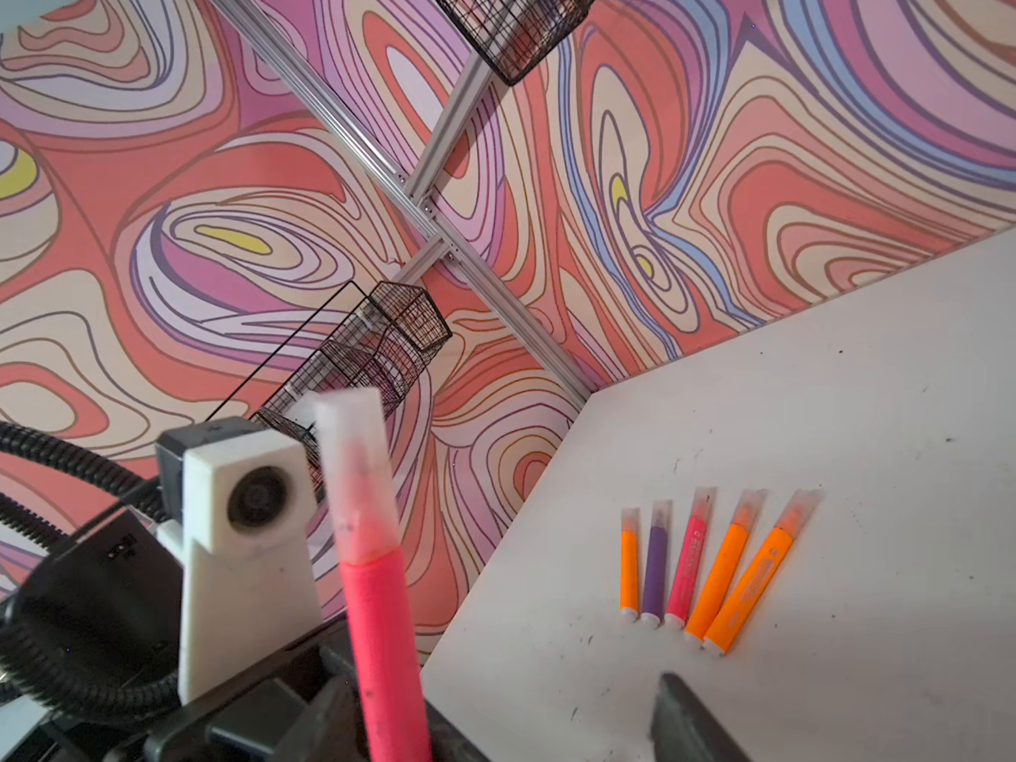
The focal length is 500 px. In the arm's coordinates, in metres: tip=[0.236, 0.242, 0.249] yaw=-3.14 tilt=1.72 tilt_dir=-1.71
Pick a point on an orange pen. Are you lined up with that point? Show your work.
Orange pen: at (777, 544)
Going straight down, the gripper lands: below the picture
Gap right in the picture ~ 0.078 m
Gap up in the picture ~ 0.249 m
Picture right, in the arm's axes = (cos(yaw), sin(yaw)) = (cos(-3.14), sin(-3.14)) = (-1.000, -0.002)
Picture up, in the arm's axes = (-sin(yaw), cos(yaw)) = (0.002, -1.000)
Move = gap right * picture right + gap up * picture up = 0.078 * (-1.000, -0.002) + 0.249 * (0.002, -1.000) = (-0.078, -0.249) m
Goal = tip + move = (0.236, 0.242) + (-0.078, -0.249) = (0.158, -0.007) m
Length of the move = sqrt((-0.078)**2 + (-0.249)**2) = 0.261 m
Lined up (within 0.02 m)? 0.261 >= 0.02, so no
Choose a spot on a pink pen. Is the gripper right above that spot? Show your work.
Pink pen: at (347, 412)
Going straight down, the gripper lands: below the picture
Gap right in the picture ~ 0.008 m
Gap up in the picture ~ 0.031 m
Picture right, in the arm's axes = (cos(yaw), sin(yaw)) = (cos(-3.14), sin(-3.14)) = (-1.000, -0.002)
Picture up, in the arm's axes = (-sin(yaw), cos(yaw)) = (0.002, -1.000)
Move = gap right * picture right + gap up * picture up = 0.008 * (-1.000, -0.002) + 0.031 * (0.002, -1.000) = (-0.008, -0.031) m
Goal = tip + move = (0.236, 0.242) + (-0.008, -0.031) = (0.228, 0.211) m
Length of the move = sqrt((-0.008)**2 + (-0.031)**2) = 0.032 m
Lined up (within 0.02 m)? 0.032 >= 0.02, so no
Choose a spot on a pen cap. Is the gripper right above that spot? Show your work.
Pen cap: at (357, 470)
Going straight down, the gripper lands: below the picture
Gap right in the picture ~ 0.001 m
Gap up in the picture ~ 0.029 m
Picture right, in the arm's axes = (cos(yaw), sin(yaw)) = (cos(-3.14), sin(-3.14)) = (-1.000, -0.002)
Picture up, in the arm's axes = (-sin(yaw), cos(yaw)) = (0.002, -1.000)
Move = gap right * picture right + gap up * picture up = 0.001 * (-1.000, -0.002) + 0.029 * (0.002, -1.000) = (-0.001, -0.029) m
Goal = tip + move = (0.236, 0.242) + (-0.001, -0.029) = (0.235, 0.213) m
Length of the move = sqrt((-0.001)**2 + (-0.029)**2) = 0.029 m
Lined up (within 0.02 m)? 0.029 >= 0.02, so no
